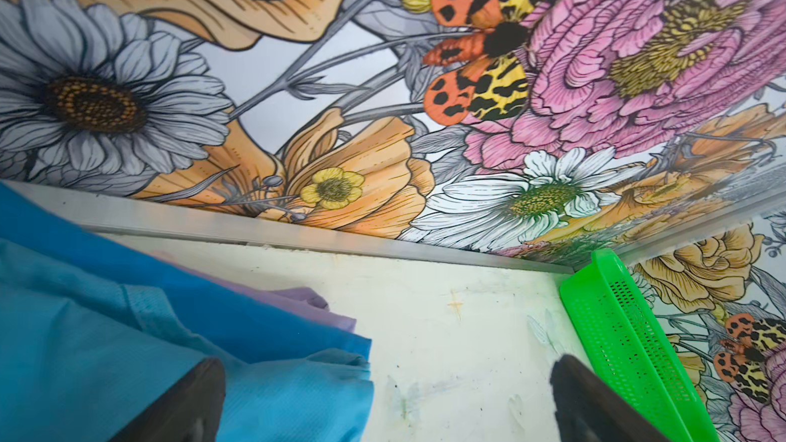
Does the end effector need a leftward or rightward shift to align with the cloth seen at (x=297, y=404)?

left

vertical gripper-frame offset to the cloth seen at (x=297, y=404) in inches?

2.6 down

